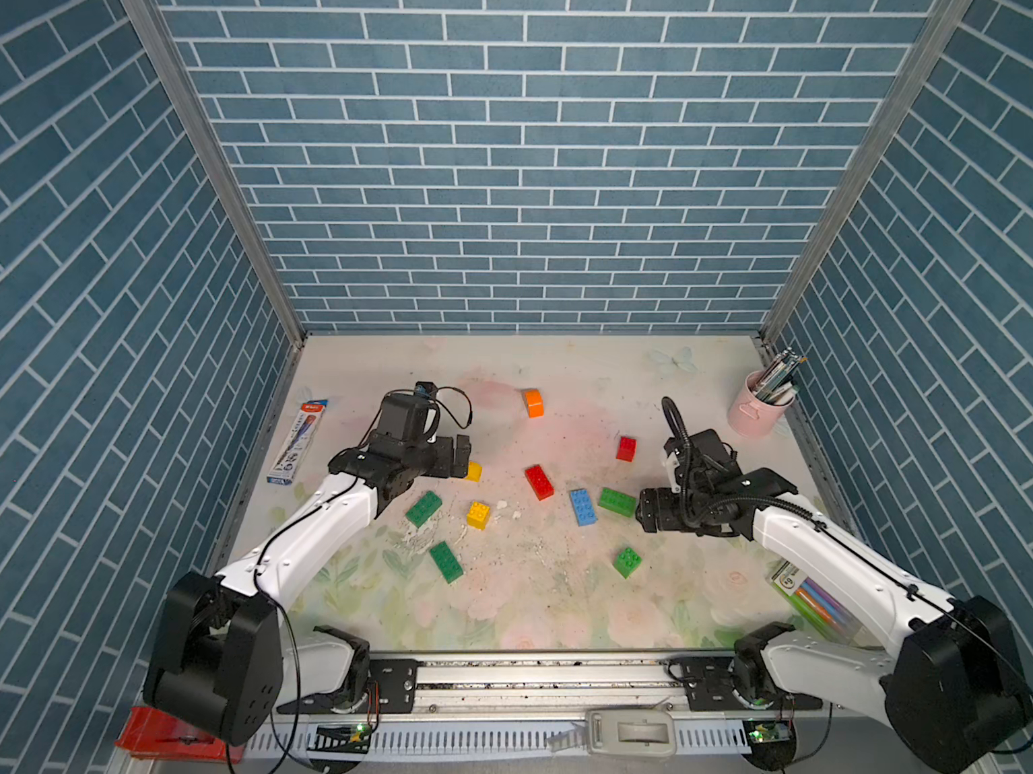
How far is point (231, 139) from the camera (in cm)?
89.8
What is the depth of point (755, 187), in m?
0.978
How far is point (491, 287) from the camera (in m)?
1.164
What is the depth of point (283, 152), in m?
0.923
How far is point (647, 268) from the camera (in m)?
1.123
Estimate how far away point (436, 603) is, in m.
0.839
